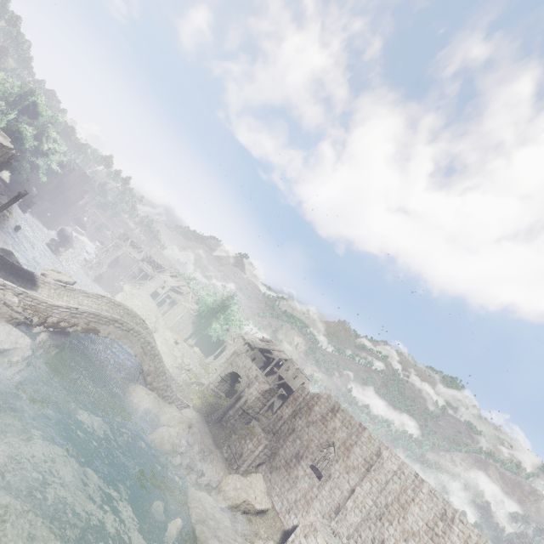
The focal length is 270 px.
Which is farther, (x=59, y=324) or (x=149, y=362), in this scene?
(x=149, y=362)

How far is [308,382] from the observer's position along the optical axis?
45.2 meters

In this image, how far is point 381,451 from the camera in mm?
21172

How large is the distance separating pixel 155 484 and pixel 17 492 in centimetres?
814

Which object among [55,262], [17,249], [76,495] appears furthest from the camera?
[55,262]

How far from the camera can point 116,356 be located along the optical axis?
2773cm

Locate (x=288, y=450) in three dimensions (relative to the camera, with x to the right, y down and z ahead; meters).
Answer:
(1.51, 16.26, 24.84)

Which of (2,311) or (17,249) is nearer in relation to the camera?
(2,311)

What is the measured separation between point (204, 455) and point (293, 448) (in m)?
7.90

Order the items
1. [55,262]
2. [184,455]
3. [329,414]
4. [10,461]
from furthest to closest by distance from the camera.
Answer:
1. [55,262]
2. [329,414]
3. [184,455]
4. [10,461]

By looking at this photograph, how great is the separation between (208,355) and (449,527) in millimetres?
48017

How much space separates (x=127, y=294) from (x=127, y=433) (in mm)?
38499

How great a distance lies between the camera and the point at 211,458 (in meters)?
22.6

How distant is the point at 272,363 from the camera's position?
4344 centimetres

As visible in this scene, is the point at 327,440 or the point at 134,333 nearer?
the point at 134,333

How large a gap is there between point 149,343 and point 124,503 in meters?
10.9

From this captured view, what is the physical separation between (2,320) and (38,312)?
2094 mm

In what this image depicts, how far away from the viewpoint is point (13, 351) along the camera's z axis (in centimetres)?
1553

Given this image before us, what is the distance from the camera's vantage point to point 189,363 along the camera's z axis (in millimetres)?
38250

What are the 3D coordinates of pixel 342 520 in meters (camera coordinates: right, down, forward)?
(4.99, 17.50, 19.14)

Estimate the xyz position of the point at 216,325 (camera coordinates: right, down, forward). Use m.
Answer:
(-10.50, 10.18, 51.31)

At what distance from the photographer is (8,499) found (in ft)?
34.4

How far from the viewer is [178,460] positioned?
67.0 ft
